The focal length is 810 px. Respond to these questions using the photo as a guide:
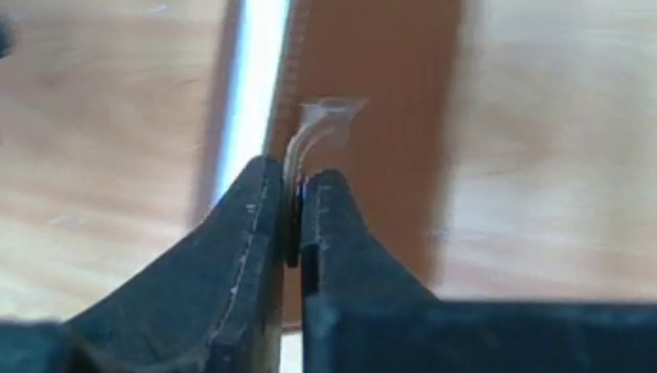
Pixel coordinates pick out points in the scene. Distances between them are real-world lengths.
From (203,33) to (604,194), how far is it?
147 millimetres

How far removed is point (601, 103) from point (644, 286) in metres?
0.052

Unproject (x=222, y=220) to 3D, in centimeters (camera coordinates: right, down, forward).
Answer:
(-1.5, 0.5, 11.6)

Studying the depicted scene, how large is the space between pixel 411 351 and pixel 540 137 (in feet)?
0.702

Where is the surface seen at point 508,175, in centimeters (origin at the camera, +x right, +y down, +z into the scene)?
(5.4, -0.4, 24.3)

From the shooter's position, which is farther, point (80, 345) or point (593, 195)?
point (593, 195)

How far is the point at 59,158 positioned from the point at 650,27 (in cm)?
22.0

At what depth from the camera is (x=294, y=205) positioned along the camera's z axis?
5.07 inches

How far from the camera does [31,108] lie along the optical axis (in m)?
0.325

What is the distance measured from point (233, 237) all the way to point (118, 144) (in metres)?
0.210

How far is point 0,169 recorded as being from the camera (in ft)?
1.089

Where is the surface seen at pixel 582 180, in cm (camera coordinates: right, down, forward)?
(7.3, -0.2, 23.4)

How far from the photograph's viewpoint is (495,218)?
0.246 meters

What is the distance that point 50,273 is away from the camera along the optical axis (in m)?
0.322

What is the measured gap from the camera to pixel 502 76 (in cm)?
24.2

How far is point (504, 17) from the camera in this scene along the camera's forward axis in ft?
0.791

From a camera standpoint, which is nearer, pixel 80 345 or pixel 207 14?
pixel 80 345

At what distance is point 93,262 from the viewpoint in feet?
1.024

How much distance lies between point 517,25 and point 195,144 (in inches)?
4.74

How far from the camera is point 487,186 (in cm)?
24.6

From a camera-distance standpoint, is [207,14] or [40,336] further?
[207,14]

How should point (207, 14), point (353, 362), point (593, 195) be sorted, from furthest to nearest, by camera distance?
point (207, 14) → point (593, 195) → point (353, 362)

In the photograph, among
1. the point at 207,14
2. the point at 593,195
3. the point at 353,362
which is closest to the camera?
the point at 353,362
